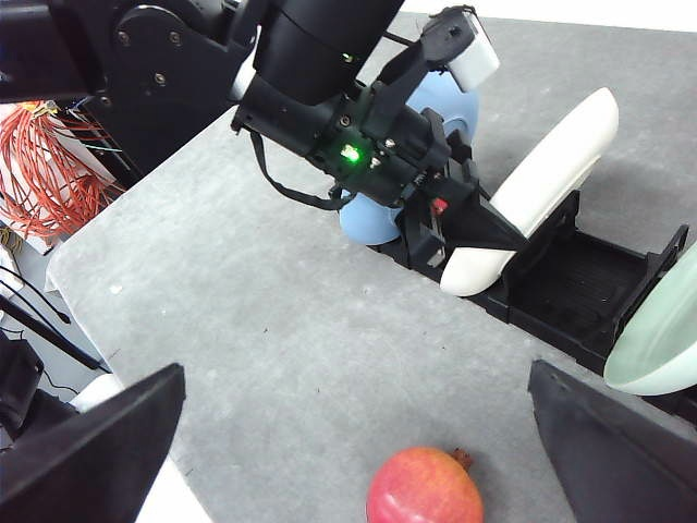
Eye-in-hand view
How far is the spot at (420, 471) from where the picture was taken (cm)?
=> 33.2 cm
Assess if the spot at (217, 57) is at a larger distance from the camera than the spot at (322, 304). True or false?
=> false
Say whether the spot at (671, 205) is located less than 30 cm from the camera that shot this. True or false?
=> false
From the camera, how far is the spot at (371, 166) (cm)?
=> 30.7 cm
